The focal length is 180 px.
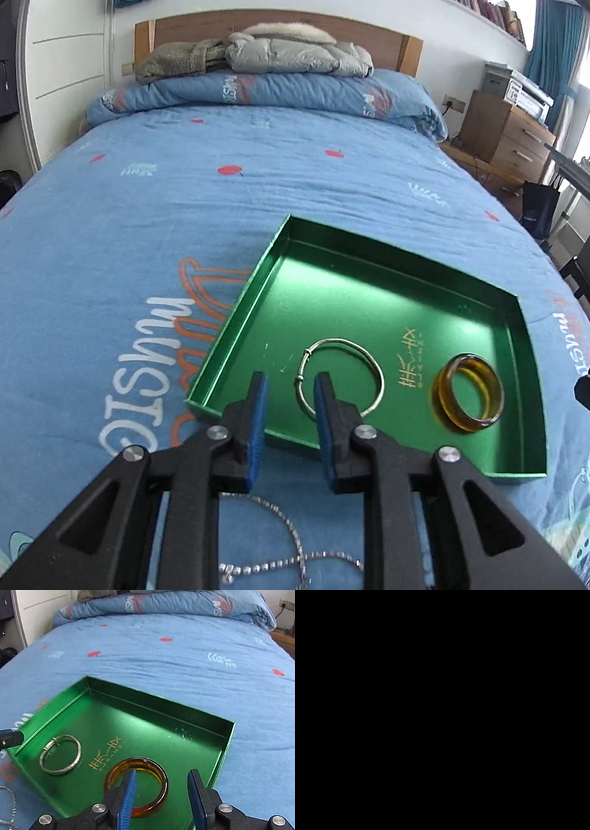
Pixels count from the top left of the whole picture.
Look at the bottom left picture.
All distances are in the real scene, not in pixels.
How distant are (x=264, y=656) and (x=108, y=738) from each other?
57.5 cm

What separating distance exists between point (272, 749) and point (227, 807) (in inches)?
8.90

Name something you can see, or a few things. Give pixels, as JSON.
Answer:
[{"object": "beaded chain", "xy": [1, 805]}]

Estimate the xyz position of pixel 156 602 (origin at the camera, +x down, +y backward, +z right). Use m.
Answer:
(-0.671, -0.987, 0.042)

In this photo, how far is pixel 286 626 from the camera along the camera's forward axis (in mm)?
1219

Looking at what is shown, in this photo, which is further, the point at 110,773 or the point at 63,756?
the point at 63,756

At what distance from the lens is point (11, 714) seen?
1.133 ft

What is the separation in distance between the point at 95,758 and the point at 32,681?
0.38 m

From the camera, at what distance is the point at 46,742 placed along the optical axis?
268 millimetres

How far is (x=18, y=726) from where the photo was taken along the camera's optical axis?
0.31 m

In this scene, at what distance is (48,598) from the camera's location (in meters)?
1.27

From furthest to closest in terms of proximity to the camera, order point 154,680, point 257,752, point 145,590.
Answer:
point 145,590 > point 154,680 > point 257,752

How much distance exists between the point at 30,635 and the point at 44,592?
0.43 metres

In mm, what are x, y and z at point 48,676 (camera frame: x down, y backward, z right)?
(-103, -466, -289)

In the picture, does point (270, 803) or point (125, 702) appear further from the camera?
point (125, 702)

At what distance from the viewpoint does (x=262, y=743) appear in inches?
9.44

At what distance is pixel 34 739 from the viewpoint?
27.4 cm

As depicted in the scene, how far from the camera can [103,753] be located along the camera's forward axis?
247mm
